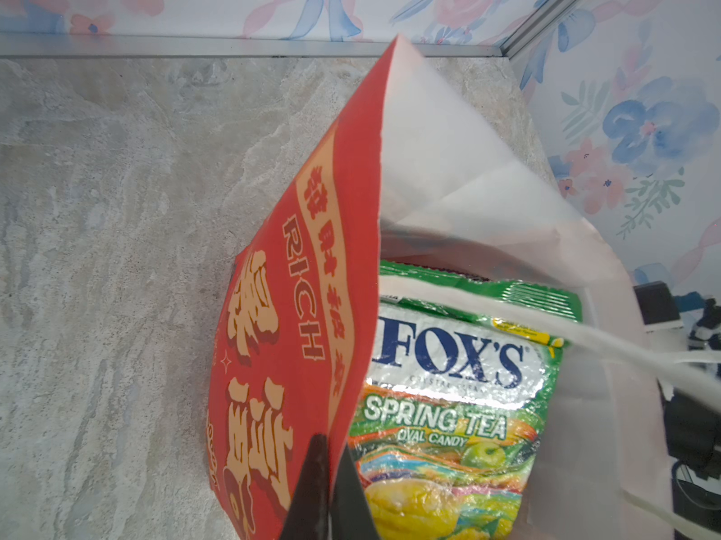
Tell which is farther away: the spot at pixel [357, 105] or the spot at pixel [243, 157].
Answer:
the spot at pixel [243, 157]
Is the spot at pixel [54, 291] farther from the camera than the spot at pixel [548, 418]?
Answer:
yes
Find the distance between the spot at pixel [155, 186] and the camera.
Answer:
around 287 mm
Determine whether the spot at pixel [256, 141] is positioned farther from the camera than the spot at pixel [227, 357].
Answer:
yes
